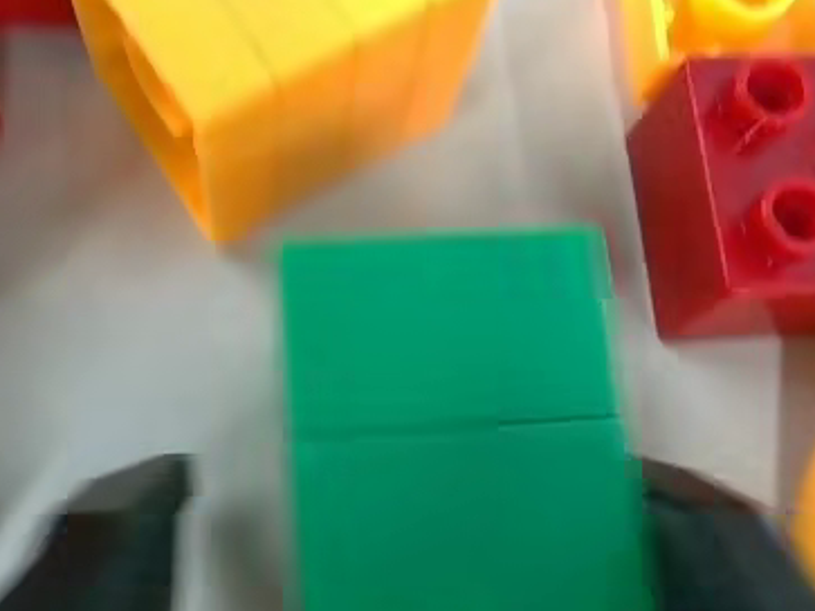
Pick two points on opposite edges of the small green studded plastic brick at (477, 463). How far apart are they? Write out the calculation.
Actual size ~ 3.2 cm
Opposite edges: (292, 473), (626, 455)
Size in the image = sqrt((626 - 292)**2 + (473 - 455)**2) = 334 px
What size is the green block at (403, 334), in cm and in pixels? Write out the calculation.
Actual size ~ 3.2 cm
Opposite edges: (286, 340), (607, 324)
Size in the image = sqrt((607 - 286)**2 + (340 - 324)**2) = 321 px
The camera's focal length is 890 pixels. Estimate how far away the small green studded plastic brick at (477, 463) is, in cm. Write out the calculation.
Depth = focal length * actual size / size in the image = 890 * 3.2 / 334 = 8.5 cm
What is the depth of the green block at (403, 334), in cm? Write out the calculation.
Depth = focal length * actual size / size in the image = 890 * 3.2 / 321 = 8.9 cm
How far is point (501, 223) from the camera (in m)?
0.116
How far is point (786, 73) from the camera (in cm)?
10.0
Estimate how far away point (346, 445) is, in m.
0.082
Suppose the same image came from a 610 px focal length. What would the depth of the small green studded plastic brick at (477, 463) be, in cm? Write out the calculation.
Depth = focal length * actual size / size in the image = 610 * 3.2 / 334 = 5.8 cm
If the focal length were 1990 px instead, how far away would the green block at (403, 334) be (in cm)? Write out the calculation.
Depth = focal length * actual size / size in the image = 1990 * 3.2 / 321 = 19.8 cm
